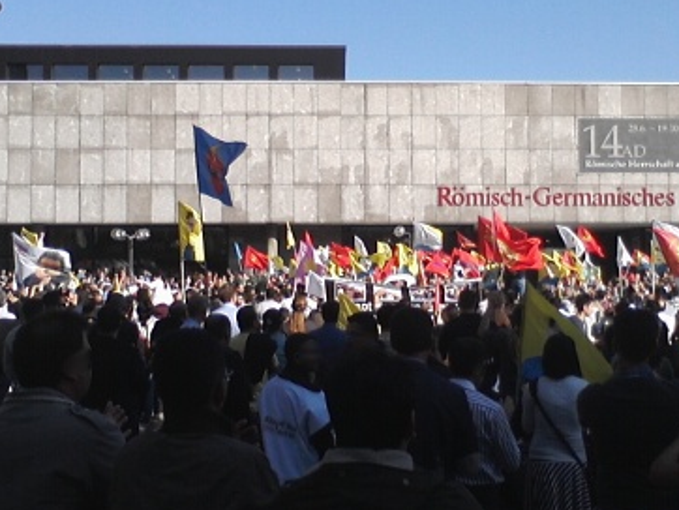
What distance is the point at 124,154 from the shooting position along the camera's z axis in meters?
49.3

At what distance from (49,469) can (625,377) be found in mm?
2807

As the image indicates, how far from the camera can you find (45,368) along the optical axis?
11.7ft

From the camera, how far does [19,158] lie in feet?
161

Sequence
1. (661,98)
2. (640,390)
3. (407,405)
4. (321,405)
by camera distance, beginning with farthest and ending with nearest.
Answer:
(661,98)
(321,405)
(640,390)
(407,405)

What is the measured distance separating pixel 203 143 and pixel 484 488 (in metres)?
17.4

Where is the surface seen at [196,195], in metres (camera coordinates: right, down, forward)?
(-6.44, -2.66, 48.85)

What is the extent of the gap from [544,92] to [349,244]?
11.4m

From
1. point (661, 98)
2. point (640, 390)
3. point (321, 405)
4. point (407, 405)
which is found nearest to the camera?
point (407, 405)

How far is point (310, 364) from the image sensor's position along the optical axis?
6.14 metres

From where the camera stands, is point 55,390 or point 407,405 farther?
point 55,390

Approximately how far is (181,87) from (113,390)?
41822mm

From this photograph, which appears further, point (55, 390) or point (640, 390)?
point (640, 390)

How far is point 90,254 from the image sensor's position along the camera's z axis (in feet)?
169

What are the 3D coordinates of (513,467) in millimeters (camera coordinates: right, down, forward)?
(898, 1099, 5642)

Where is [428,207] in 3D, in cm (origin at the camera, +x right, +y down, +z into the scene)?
(405, -218, 4921)

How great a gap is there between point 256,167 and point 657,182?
720 inches

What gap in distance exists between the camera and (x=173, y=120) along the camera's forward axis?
49.1 metres

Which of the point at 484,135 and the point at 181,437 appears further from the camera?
the point at 484,135

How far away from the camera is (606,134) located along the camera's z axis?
4918 centimetres

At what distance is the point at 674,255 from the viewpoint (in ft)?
66.9

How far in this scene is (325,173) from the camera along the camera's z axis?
162ft

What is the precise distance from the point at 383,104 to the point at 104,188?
1326 cm
